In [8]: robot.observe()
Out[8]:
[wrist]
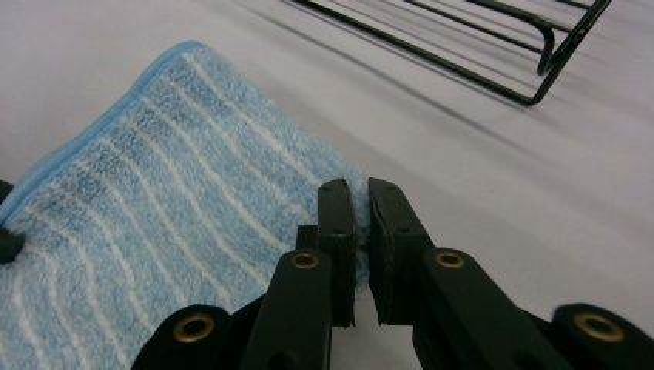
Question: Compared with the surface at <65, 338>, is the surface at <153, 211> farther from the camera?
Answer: yes

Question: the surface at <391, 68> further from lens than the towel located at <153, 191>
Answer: yes

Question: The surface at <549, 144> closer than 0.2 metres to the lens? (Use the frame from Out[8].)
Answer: yes

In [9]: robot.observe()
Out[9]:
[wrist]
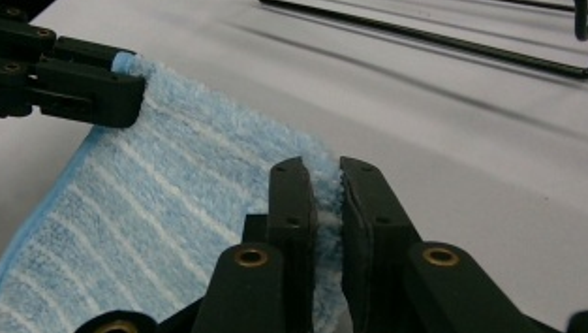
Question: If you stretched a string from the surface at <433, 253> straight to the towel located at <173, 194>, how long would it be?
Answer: It's about 0.119 metres.

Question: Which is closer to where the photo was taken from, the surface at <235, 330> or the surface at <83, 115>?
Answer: Pretty sure it's the surface at <235, 330>.

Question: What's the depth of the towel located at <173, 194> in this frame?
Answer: Depth: 0.164 metres.

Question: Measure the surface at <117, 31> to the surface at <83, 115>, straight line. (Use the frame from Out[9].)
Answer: Looks like 0.191 metres.

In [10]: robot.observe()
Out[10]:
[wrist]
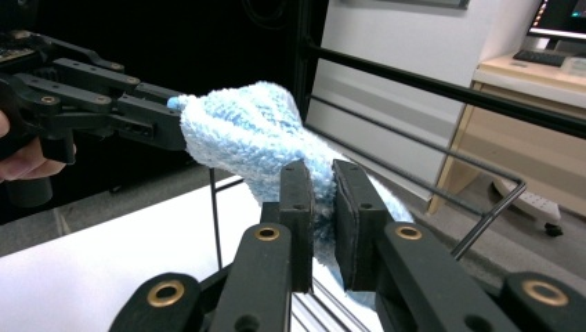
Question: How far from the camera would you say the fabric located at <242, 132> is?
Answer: I'd say 0.142 metres.

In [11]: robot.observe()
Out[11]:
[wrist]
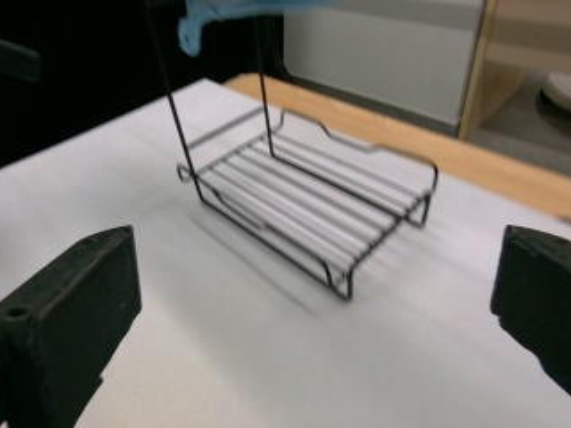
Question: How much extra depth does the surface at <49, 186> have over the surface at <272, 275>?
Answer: It's 0.132 metres deeper.

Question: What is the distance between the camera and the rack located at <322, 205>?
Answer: I'd say 0.386 metres.

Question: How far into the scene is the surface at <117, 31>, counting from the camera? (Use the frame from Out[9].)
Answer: 0.326 metres or so.

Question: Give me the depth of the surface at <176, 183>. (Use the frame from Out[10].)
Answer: Close to 1.625 metres.

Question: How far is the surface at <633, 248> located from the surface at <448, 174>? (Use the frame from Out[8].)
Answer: The distance is about 0.076 metres.

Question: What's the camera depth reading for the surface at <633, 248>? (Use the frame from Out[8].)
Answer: Depth: 0.133 metres.

